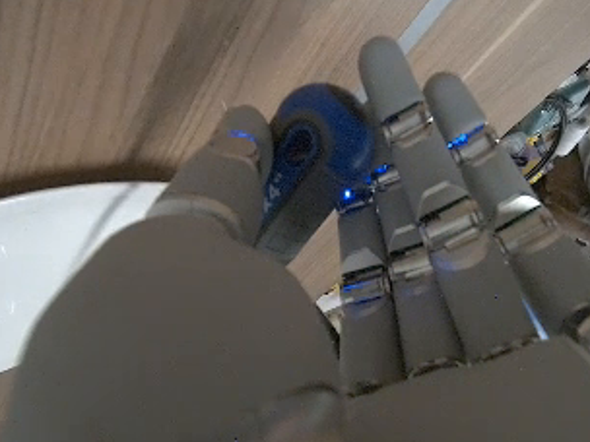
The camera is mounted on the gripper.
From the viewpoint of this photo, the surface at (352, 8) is 10.4 in away.
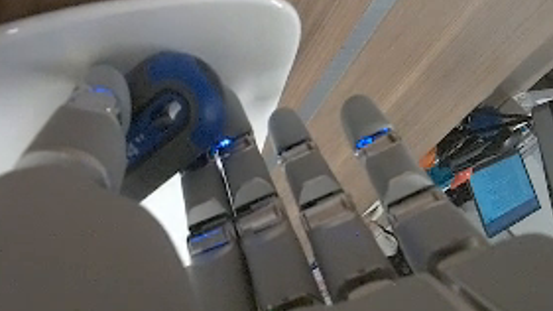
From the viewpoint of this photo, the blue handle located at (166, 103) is 4.9 in away.
